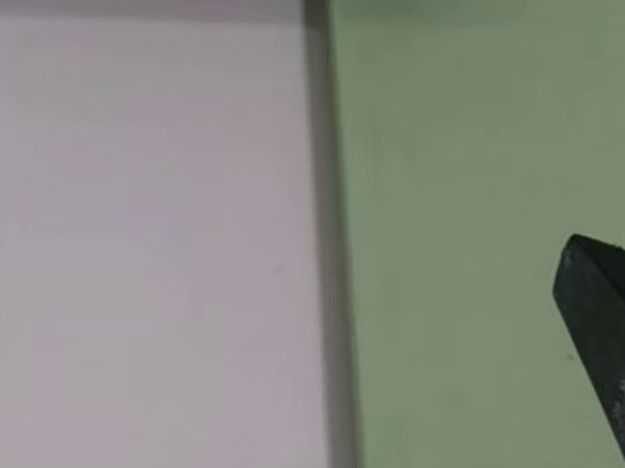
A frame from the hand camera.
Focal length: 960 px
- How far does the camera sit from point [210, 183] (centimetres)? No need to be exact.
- about 37 cm
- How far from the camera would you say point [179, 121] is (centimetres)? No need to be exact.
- about 38 cm
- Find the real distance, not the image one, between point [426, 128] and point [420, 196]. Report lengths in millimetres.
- about 30 mm
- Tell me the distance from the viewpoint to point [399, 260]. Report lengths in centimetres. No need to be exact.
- about 38 cm
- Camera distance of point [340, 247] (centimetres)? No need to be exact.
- about 37 cm
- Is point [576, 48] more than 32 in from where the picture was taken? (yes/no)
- no
